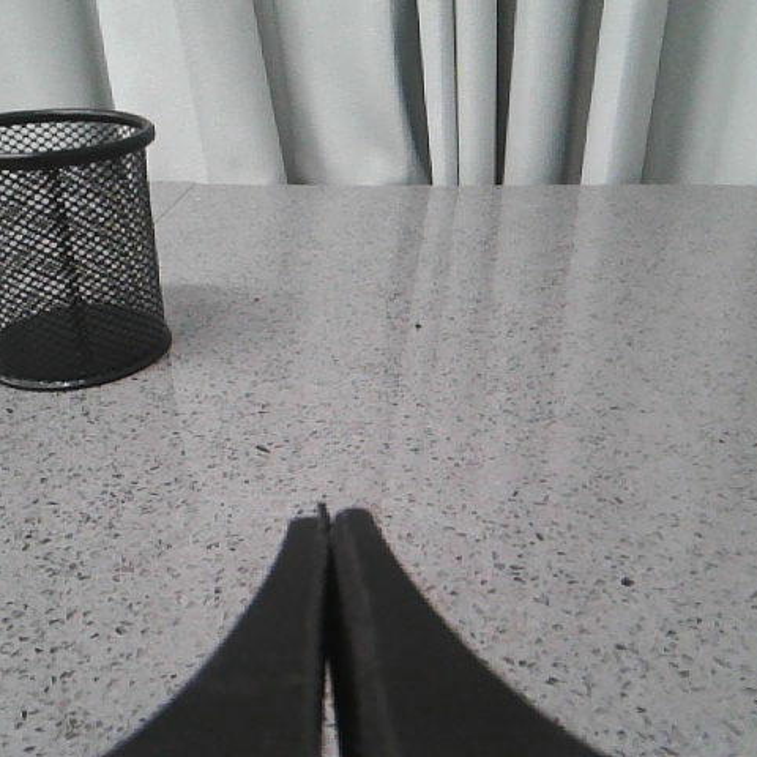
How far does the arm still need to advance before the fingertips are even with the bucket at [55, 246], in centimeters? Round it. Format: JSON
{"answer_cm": 20}
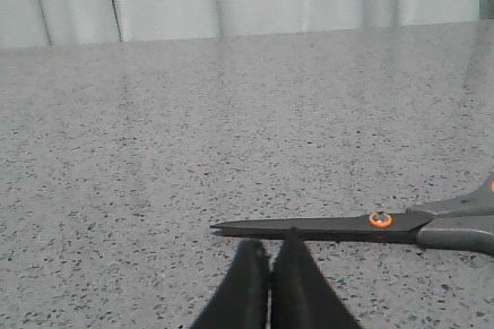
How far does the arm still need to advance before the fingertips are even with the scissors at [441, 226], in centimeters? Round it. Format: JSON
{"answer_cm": 13}
